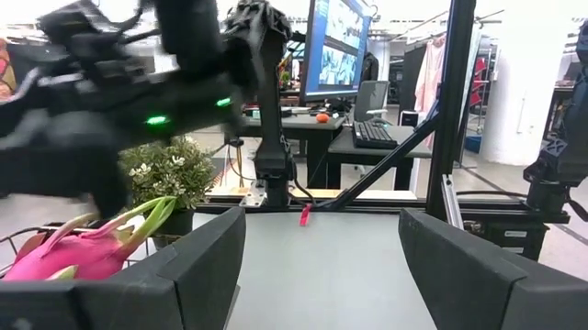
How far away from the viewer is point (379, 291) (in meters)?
0.43

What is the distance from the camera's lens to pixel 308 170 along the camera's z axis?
1.09 metres

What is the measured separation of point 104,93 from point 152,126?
1.53 inches

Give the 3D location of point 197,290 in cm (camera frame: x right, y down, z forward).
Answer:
(-2.2, 2.8, 6.7)

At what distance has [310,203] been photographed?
27.35 inches

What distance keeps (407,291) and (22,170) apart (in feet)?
1.47

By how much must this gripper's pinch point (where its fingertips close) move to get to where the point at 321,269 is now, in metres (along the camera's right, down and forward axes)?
(0.029, 0.146, 0.373)

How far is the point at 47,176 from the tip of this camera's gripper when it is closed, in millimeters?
183

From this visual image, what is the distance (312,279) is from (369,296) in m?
0.09

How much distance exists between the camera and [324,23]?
957 millimetres

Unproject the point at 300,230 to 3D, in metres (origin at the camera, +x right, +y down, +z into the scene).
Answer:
(0.008, 0.127, 0.602)

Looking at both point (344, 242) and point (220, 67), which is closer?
point (220, 67)

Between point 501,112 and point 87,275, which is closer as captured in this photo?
point 87,275

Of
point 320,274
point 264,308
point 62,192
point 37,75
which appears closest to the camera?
point 62,192

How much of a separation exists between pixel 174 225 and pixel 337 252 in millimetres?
289

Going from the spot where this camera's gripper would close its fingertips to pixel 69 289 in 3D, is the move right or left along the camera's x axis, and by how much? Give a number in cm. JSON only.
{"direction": "left", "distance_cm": 3.7}

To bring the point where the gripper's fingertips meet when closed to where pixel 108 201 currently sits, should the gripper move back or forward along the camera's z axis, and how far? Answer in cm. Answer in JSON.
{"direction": "forward", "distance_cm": 7.9}

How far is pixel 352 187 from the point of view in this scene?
2.165 feet

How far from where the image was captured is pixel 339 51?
1.13 metres

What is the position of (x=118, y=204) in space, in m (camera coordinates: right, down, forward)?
(-0.115, 0.024, 0.192)

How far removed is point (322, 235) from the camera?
581mm

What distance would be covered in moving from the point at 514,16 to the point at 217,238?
4.50 m

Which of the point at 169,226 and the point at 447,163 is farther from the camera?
the point at 447,163

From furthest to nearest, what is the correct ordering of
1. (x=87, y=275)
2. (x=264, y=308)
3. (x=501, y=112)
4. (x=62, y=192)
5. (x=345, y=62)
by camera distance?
(x=501, y=112) > (x=345, y=62) > (x=264, y=308) > (x=87, y=275) > (x=62, y=192)

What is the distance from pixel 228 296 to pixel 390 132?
1243 millimetres

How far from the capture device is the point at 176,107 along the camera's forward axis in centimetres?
23.9

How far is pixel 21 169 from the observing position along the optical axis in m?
0.18
